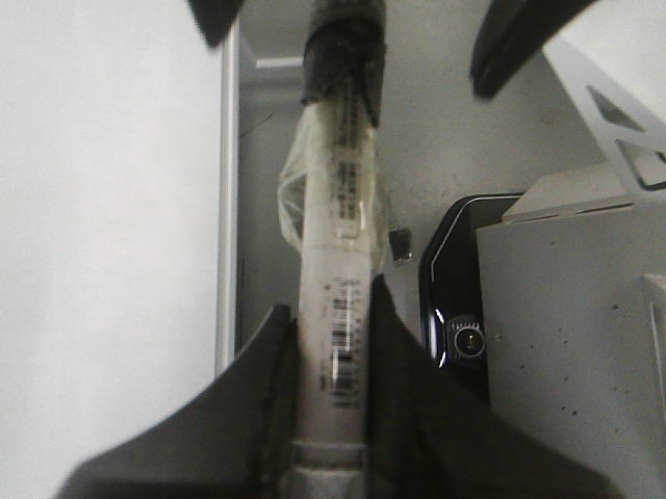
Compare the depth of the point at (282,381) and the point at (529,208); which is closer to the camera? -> point at (282,381)
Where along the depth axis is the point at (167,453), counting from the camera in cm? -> 6.1
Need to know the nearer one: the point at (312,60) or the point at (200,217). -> point at (312,60)
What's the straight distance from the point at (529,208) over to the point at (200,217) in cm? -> 62.2
